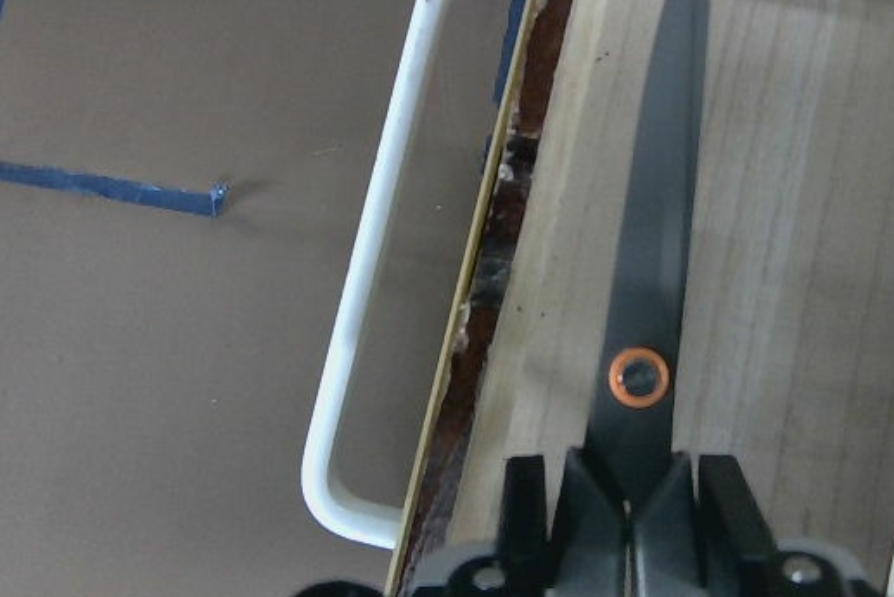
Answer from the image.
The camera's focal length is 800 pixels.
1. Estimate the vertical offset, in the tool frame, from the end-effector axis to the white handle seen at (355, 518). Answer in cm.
2.8 down
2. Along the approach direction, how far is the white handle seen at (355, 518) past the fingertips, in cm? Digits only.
5.4
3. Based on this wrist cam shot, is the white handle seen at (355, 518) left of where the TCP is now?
yes
